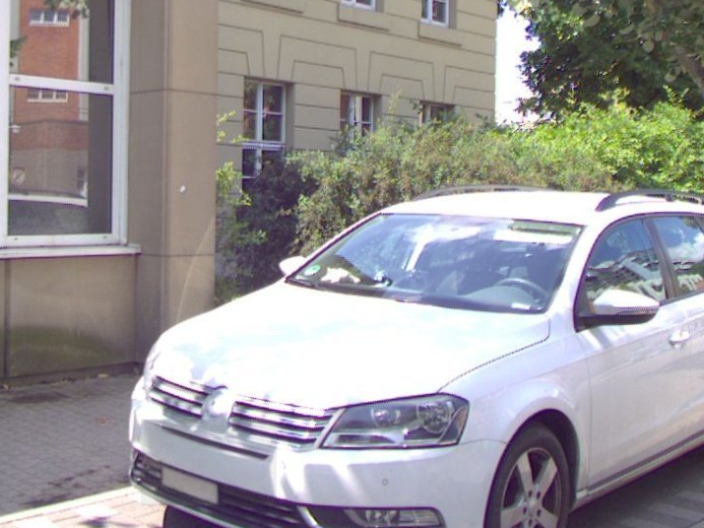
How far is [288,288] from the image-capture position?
16.0ft

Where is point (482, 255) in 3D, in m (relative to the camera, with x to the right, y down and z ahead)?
(0.74, -0.06, 5.97)

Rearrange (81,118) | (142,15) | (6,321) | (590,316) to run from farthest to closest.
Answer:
(81,118) → (142,15) → (6,321) → (590,316)

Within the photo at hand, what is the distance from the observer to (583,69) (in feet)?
110

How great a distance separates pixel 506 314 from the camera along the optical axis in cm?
425

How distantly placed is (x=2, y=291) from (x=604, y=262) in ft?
13.3

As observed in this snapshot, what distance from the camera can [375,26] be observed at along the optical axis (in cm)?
1910

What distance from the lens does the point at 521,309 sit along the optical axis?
427 cm

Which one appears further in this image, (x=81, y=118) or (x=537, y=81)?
(x=537, y=81)

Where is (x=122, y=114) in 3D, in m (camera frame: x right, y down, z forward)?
(-1.83, -1.15, 7.62)

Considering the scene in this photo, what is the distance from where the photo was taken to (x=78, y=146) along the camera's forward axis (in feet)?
26.8

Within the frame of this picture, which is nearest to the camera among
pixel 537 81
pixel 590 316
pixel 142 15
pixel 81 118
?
pixel 590 316

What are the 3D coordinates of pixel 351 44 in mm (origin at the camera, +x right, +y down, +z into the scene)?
(-35, -3990, 18612)

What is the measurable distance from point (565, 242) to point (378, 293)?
89 cm

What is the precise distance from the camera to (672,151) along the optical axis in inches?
693

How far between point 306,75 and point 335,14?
4.59 feet

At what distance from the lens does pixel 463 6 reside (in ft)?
70.6

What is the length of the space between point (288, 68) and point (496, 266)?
39.5ft

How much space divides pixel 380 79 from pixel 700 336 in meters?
14.6

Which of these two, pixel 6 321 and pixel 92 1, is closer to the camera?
pixel 6 321

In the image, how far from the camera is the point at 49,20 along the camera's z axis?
8.19 m

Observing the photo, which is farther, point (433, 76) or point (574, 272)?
point (433, 76)

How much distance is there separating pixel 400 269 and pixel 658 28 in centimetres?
429
